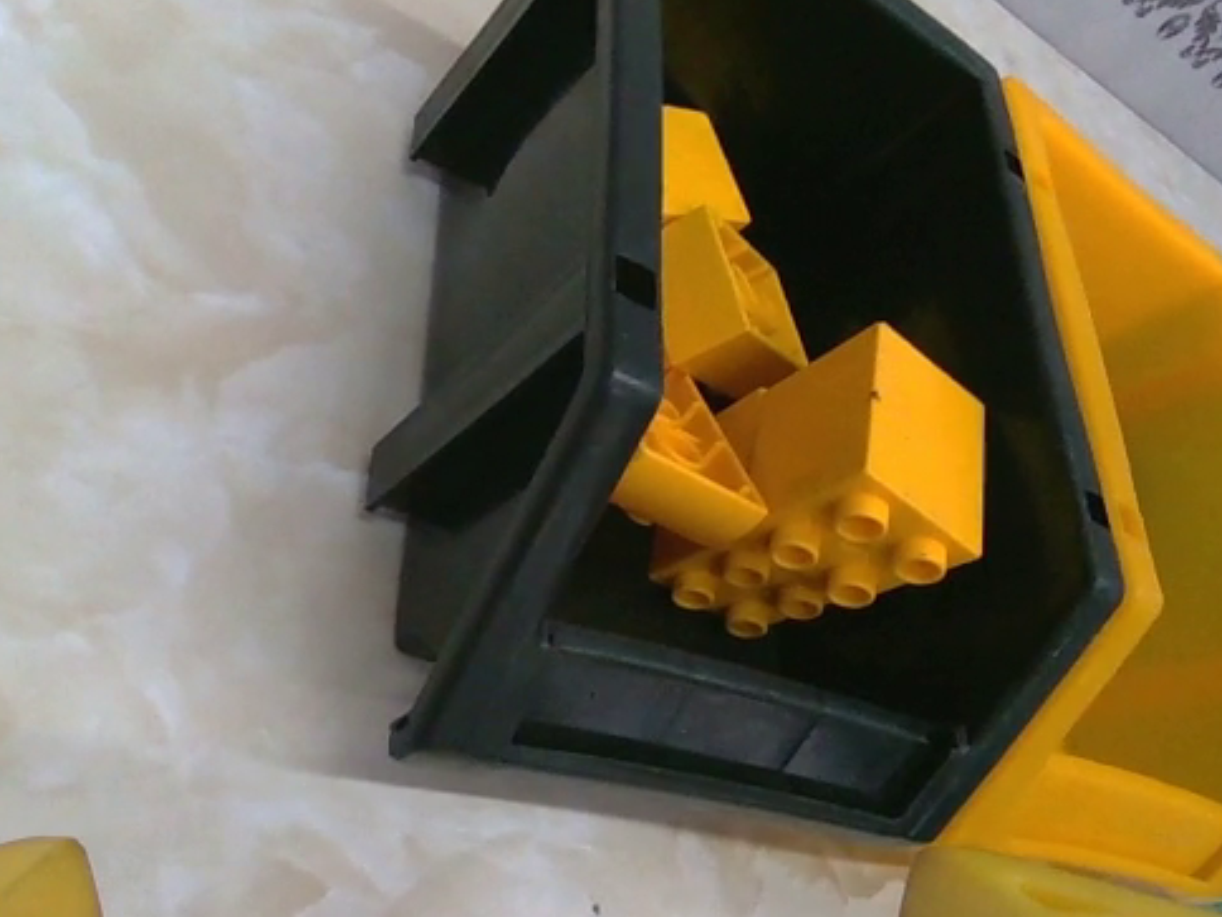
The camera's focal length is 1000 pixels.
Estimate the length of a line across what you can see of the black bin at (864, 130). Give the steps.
Physical span ~ 13.1 cm
Edge pixels: (430, 321), (1076, 407)
Span in the image = sqrt((1076 - 430)**2 + (407 - 321)**2) = 652 px
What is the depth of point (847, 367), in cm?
19.3
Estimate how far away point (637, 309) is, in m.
0.133
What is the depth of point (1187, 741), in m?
0.266
